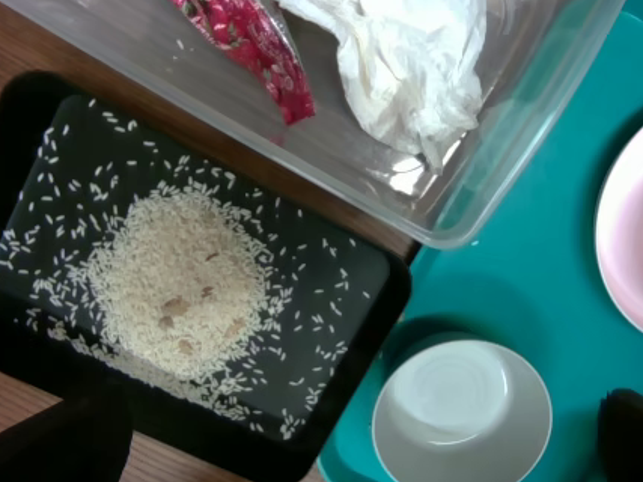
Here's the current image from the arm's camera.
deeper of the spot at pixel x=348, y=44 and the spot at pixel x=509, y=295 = the spot at pixel x=509, y=295
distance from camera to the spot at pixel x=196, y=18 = 29.8 cm
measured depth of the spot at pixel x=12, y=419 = 38.6 cm
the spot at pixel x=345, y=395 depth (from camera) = 36.1 cm
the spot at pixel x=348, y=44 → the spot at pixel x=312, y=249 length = 13.9 cm
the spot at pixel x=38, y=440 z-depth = 7.3 cm
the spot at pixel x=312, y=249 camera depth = 34.8 cm
